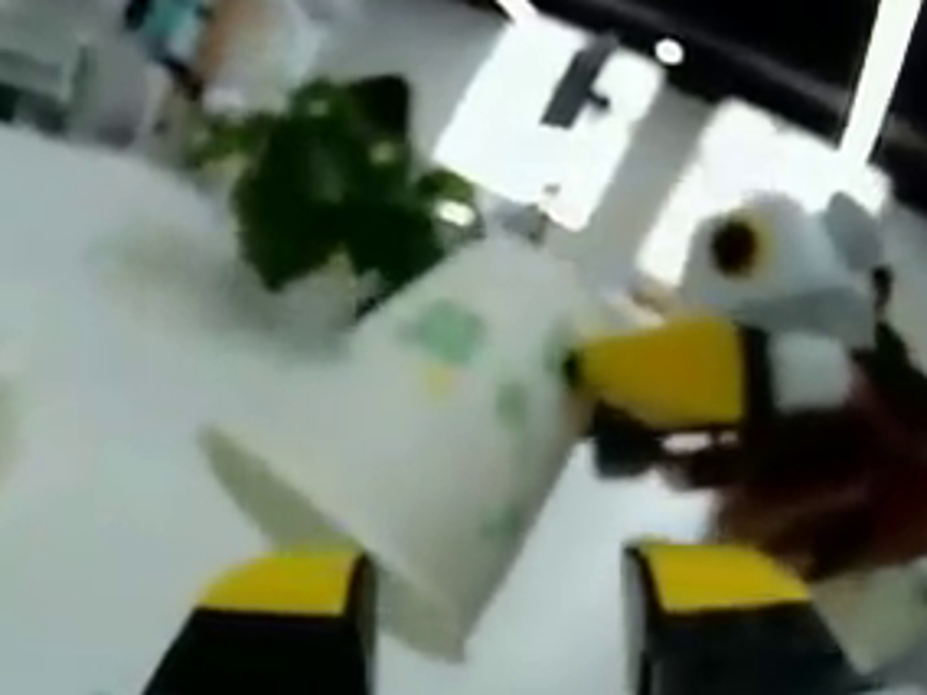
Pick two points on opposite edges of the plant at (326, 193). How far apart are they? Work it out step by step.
Physical size ~ 24.3 cm
Endpoints: (239, 242), (410, 147)
Size in pixels = sqrt((410 - 239)**2 + (242 - 147)**2) = 196 px
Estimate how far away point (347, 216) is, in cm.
78.6
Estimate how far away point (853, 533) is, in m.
0.23
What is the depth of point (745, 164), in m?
5.08
